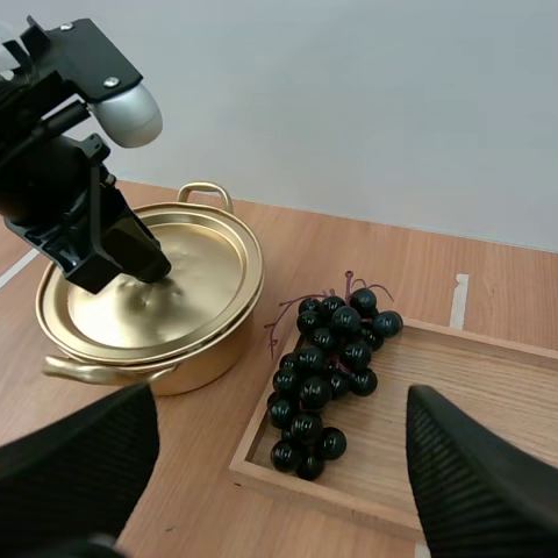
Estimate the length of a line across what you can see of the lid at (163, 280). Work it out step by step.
Physical size ≈ 16.4 cm
Edges: (61, 347), (247, 227)
Apparent size = sqrt((247 - 61)^2 + (347 - 227)^2) = 221 px
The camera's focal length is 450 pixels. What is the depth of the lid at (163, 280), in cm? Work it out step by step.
Depth = focal length * physical size / apparent size = 450 * 16.4 / 221 = 33.4 cm
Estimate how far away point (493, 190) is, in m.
0.435
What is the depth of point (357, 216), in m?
0.507
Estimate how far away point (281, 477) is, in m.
0.288
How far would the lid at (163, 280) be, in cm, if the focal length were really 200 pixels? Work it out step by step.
Depth = focal length * physical size / apparent size = 200 * 16.4 / 221 = 14.8 cm
